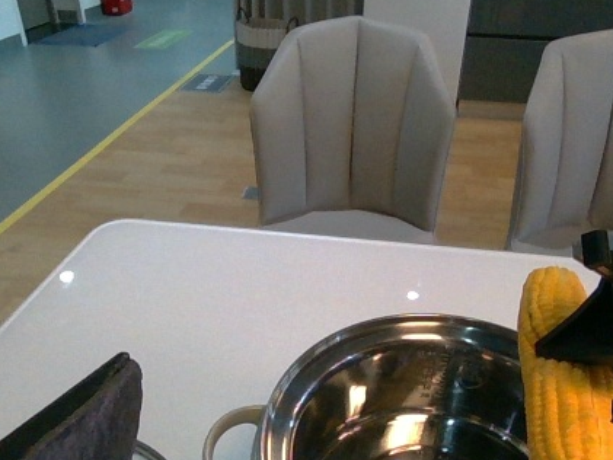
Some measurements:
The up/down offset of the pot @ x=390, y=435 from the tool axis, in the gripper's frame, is 0.278 meters down.
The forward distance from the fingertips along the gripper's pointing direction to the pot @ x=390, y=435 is 0.243 meters.
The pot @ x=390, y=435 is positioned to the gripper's right.
